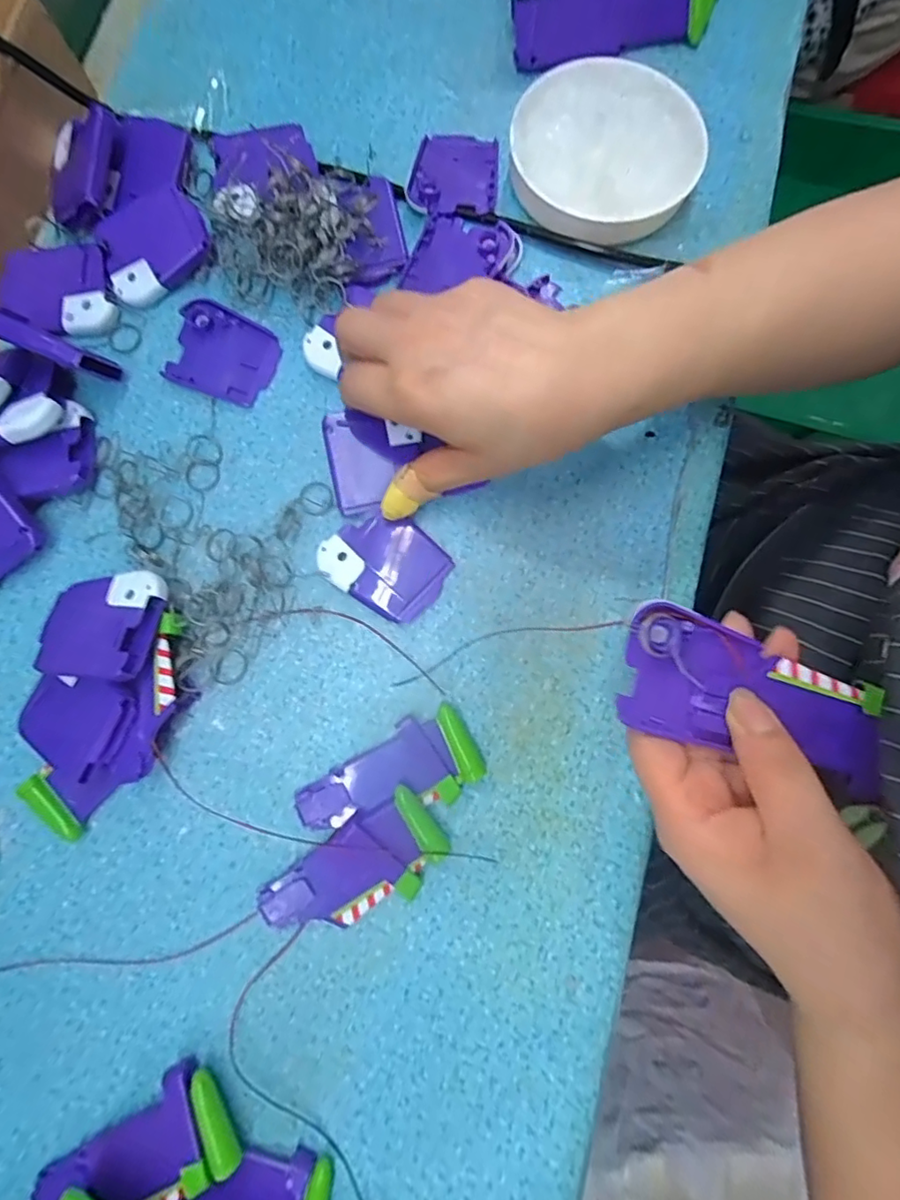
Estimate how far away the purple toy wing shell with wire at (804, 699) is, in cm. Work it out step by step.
Opposite edges: (625, 657), (879, 743)
Actual size ≈ 11.1 cm
Apparent size = sqrt((879 - 625)^2 + (743 - 657)^2) = 268 px
Focal length ≈ 550 px
Distance from the camera = focal length * actual size / apparent size = 550 * 11.1 / 268 = 22.8 cm
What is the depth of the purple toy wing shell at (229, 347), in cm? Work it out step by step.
Opposite edges: (178, 336), (275, 373)
Actual size ≈ 6.0 cm
Apparent size = sqrt((275 - 178)^2 + (373 - 336)^2) = 104 px
Distance from the camera = focal length * actual size / apparent size = 550 * 6.0 / 104 = 31.7 cm
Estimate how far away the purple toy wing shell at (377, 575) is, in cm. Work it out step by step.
Opposite edges: (327, 538), (433, 605)
Actual size ≈ 6.6 cm
Apparent size = sqrt((433 - 327)^2 + (605 - 538)^2) = 125 px
Distance from the camera = focal length * actual size / apparent size = 550 * 6.6 / 125 = 29.0 cm
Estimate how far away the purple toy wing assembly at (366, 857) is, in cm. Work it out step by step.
Opposite edges: (267, 923), (428, 806)
Actual size ≈ 9.4 cm
Apparent size = sqrt((428 - 267)^2 + (923 - 806)^2) = 199 px
Distance from the camera = focal length * actual size / apparent size = 550 * 9.4 / 199 = 26.0 cm
